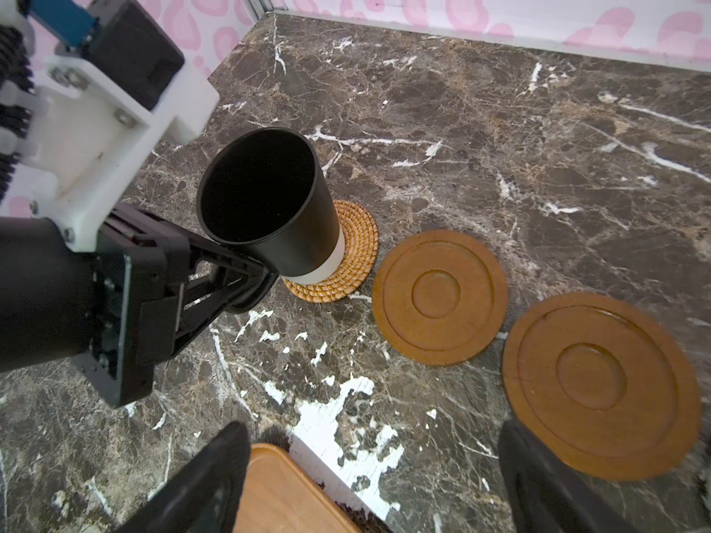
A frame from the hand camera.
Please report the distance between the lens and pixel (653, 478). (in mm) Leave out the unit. 170
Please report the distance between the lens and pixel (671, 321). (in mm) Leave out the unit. 194
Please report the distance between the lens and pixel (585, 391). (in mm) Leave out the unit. 191
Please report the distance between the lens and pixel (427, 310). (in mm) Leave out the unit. 244
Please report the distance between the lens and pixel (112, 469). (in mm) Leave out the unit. 291
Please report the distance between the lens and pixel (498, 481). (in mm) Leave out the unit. 194
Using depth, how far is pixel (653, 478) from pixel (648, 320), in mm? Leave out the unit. 89
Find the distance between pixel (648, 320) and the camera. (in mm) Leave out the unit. 190
